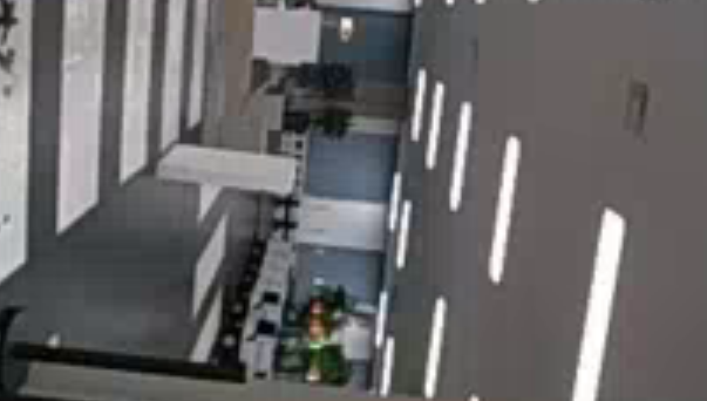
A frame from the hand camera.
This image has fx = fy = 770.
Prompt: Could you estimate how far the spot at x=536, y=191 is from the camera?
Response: about 5.811 metres

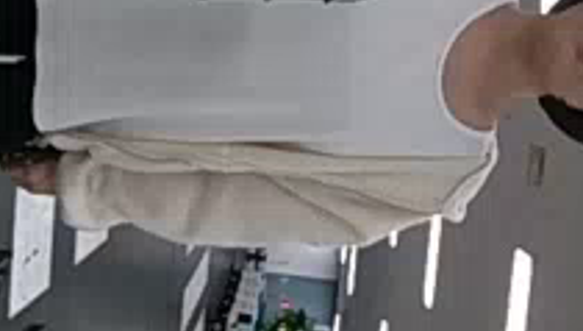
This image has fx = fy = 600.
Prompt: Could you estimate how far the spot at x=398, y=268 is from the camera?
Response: about 8.295 metres

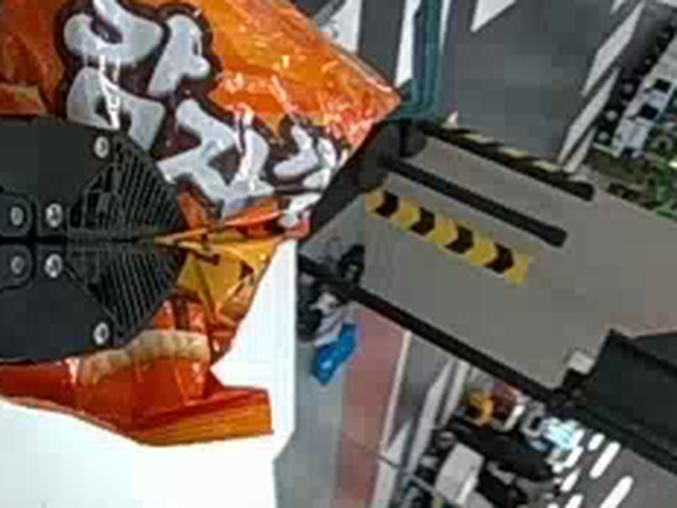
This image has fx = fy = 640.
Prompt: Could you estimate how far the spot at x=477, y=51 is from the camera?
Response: about 3.286 metres

